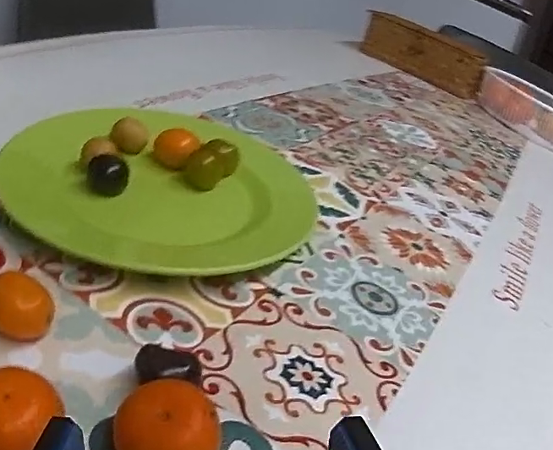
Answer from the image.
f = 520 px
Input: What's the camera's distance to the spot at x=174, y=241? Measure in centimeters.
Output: Its depth is about 30.3cm.
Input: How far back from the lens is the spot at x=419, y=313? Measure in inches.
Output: Somewhere near 12.7in.
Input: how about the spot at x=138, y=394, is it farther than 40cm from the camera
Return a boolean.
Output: False
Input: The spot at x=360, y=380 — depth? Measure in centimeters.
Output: Roughly 25.7cm from the viewpoint.
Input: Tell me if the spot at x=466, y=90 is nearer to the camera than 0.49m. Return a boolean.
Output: False
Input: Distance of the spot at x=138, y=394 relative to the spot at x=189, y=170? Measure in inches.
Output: roughly 8.2in
